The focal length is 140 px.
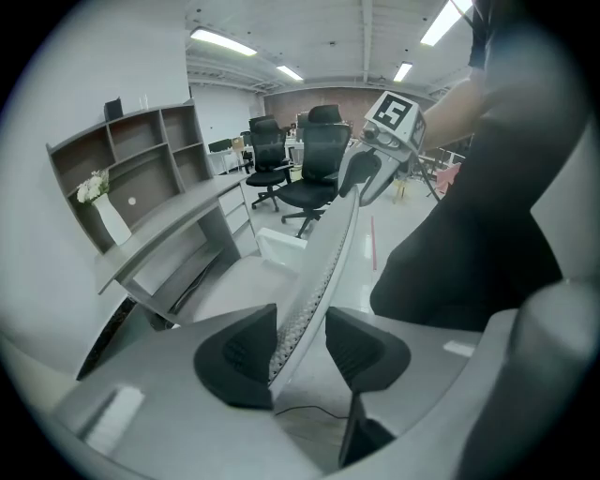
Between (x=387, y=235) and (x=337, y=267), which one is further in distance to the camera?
(x=387, y=235)

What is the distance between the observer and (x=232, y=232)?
0.91 m

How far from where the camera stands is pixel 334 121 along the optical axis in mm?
1061

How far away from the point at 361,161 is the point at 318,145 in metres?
1.28

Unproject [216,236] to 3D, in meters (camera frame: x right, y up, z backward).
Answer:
(-0.639, 0.016, -0.996)

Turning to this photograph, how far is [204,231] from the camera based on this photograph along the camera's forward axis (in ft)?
3.32

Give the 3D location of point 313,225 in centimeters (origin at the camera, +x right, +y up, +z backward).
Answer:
(16.6, 15.4, -161.8)

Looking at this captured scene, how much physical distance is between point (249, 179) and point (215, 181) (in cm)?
91.2

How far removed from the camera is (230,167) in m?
3.76

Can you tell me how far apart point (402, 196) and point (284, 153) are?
7.180 feet

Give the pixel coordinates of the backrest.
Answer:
(330, 245)

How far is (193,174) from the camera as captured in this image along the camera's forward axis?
2.907 feet

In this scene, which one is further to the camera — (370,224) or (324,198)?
(370,224)

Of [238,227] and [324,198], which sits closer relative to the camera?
[238,227]

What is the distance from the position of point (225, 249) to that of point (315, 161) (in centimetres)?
119.7

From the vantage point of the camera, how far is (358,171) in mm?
258

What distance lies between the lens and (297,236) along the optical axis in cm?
142.3

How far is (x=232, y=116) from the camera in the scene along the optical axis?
133.19 inches
